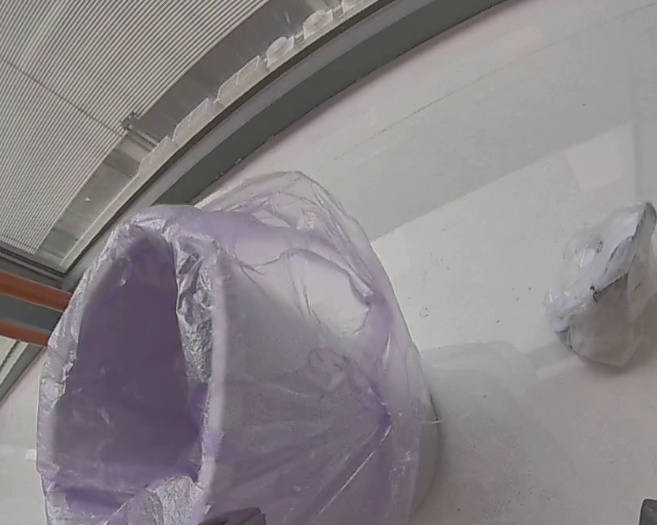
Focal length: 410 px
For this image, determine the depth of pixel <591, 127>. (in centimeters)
34.6 centimeters
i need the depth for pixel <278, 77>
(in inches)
27.2 inches
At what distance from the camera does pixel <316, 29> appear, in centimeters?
64.3 centimeters
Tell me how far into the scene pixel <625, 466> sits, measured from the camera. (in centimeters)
21.8 centimeters
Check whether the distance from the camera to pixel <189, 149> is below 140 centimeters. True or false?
true
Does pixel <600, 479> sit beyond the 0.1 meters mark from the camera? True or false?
true
